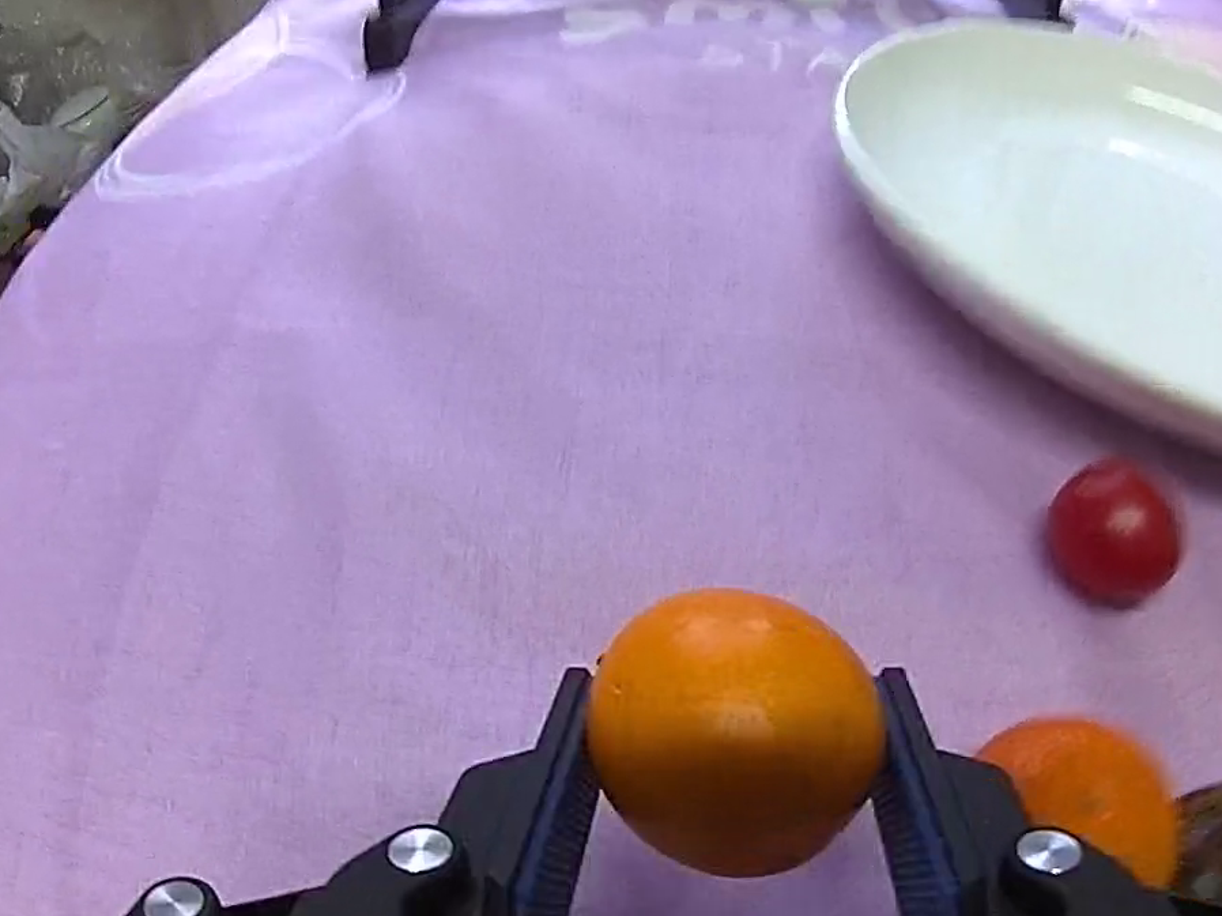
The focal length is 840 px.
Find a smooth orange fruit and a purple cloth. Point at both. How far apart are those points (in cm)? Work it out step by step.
Smooth orange fruit: at (731, 719), depth ≈ 9.2 cm
Purple cloth: at (338, 423), depth ≈ 20.1 cm
Gap in the image plane ≈ 11.1 cm
Depth gap = 20.1 − 9.2 = 10.9 cm
Straight-line distance = √(gap in the image plane² + depth gap²) = √(11.1² + 10.9²) = 15.6 cm
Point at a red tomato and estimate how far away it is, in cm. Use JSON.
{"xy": [1109, 521], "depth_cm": 16.6}
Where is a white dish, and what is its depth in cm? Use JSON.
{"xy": [1162, 227], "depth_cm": 26.6}
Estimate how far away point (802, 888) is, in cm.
14.1
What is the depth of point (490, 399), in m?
0.208
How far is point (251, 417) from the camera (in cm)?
20.1
